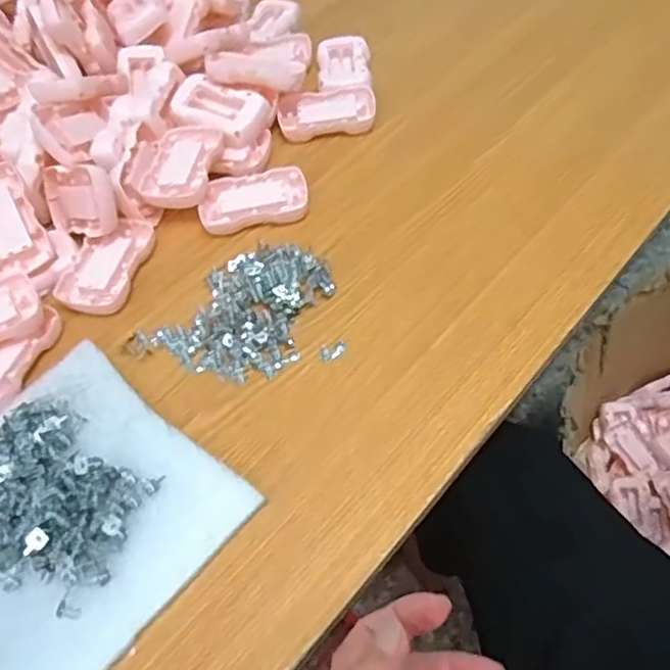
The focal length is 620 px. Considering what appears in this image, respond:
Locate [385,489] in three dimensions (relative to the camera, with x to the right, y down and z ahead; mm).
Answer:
(30, 92, 369)

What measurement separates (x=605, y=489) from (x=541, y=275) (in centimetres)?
57.2

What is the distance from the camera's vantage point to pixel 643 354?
104.9cm

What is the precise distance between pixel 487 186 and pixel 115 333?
31.4 cm

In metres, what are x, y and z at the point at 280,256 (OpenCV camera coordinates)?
(-0.042, -0.060, 0.478)

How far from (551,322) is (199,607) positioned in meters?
0.286

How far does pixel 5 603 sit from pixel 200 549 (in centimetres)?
11.1

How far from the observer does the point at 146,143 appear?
1.755 feet

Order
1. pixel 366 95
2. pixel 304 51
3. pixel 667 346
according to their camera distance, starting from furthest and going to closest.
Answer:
pixel 667 346 → pixel 304 51 → pixel 366 95

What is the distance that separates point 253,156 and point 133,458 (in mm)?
299

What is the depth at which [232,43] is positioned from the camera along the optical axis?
0.598m

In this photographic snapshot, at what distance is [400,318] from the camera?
1.436 feet

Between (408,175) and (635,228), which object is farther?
(408,175)

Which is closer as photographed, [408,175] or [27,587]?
[27,587]

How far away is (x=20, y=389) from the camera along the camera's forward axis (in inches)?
17.25

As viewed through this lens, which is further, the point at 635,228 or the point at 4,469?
the point at 635,228

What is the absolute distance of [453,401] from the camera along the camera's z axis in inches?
15.65

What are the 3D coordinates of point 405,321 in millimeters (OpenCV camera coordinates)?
(50, -10, 436)

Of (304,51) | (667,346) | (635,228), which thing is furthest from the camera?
(667,346)

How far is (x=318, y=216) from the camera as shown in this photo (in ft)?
1.677

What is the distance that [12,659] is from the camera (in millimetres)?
329

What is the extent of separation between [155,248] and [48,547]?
9.68 inches

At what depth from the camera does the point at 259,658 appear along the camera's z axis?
1.068 feet
